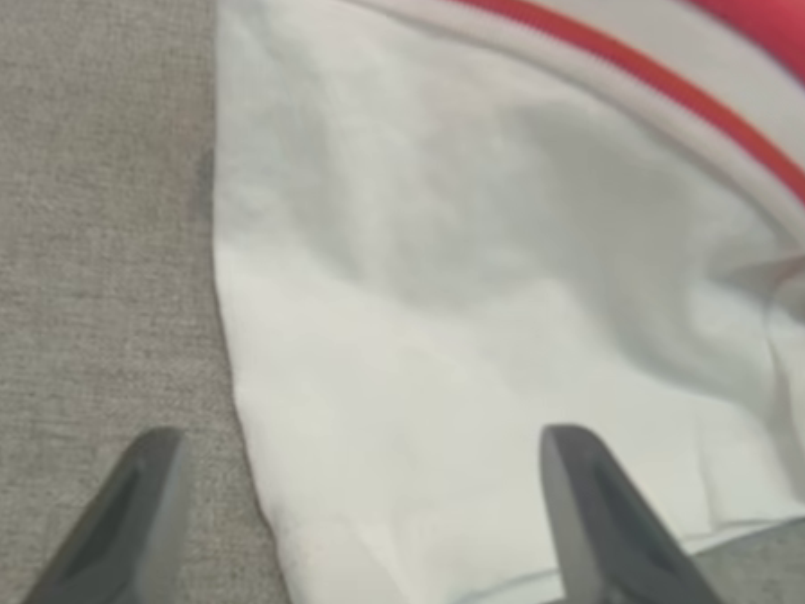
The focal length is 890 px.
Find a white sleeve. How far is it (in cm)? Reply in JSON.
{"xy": [502, 275], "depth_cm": 16.0}
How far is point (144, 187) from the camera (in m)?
0.173
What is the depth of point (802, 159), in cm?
14.2
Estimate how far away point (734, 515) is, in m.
0.158
